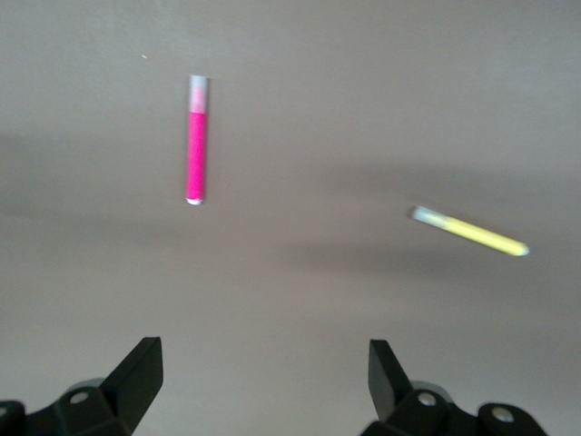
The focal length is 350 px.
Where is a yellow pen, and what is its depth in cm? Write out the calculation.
Position in the image: (469, 232)
Opposite edges: (410, 210), (528, 253)
Size in pixels = √((528 − 410)² + (253 − 210)²) = 126 px
Actual size ≈ 14.8 cm
Distance from the camera = focal length × actual size / size in pixels = 350 × 14.8 / 126 = 41.1 cm
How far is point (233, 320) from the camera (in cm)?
44.1
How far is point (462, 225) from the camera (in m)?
0.384
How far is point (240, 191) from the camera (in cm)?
38.8
